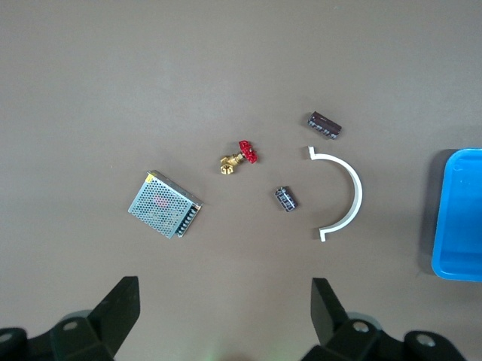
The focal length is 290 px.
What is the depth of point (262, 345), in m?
0.681
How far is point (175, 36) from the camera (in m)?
0.579
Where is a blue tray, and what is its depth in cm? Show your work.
Location: (457, 247)
Edge pixels: (457, 152), (457, 279)
Span in the image = 279 - 152 = 127 px
True span ≈ 25.5 cm
Depth = focal length * true span / span in the image = 290 * 25.5 / 127 = 58.2 cm
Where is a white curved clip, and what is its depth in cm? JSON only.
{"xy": [349, 217], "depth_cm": 58.7}
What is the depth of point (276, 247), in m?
0.636
